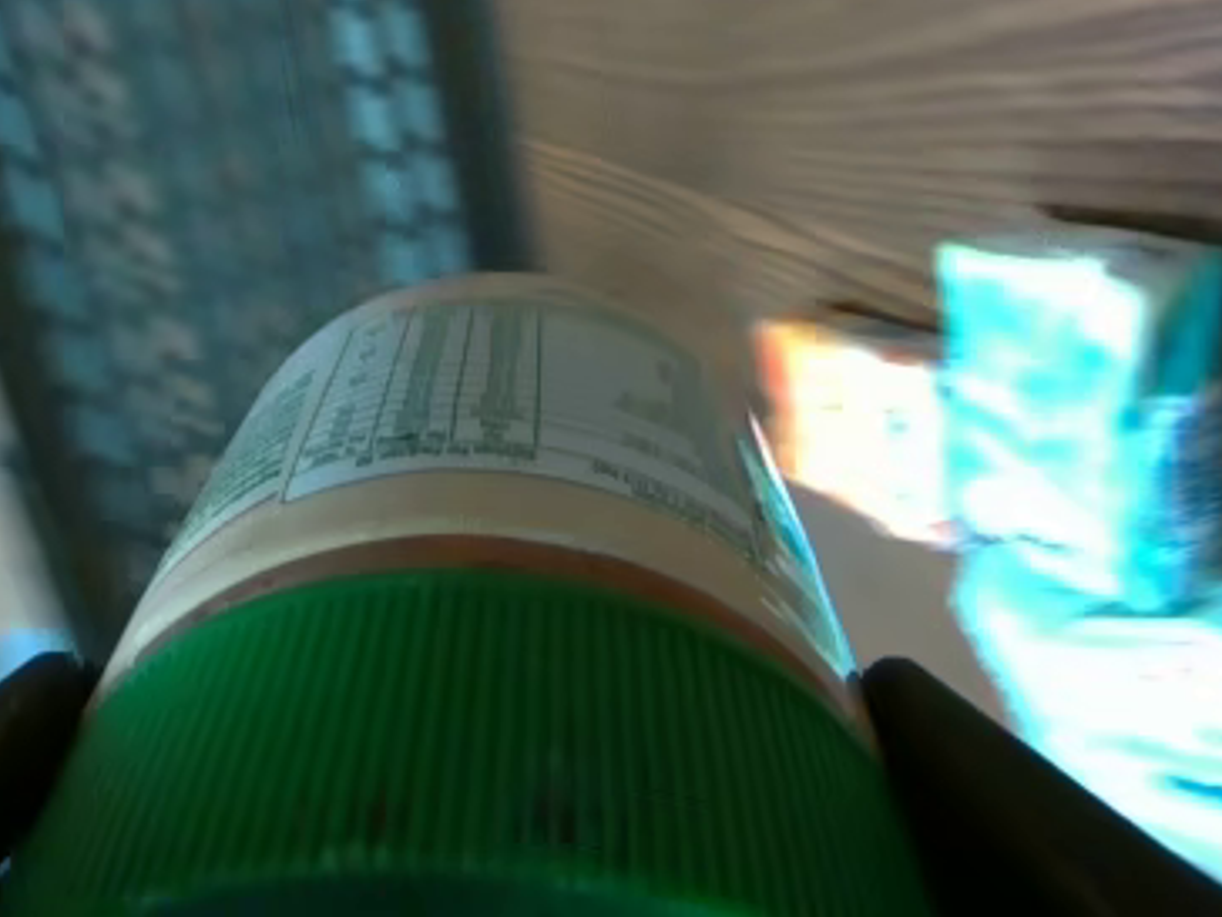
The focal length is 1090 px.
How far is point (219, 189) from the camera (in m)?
0.50
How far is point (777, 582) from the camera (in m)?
0.09
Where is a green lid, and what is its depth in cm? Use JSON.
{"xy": [431, 744], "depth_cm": 6.4}
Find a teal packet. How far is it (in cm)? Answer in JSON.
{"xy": [1086, 307], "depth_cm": 21.1}
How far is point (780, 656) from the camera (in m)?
0.08
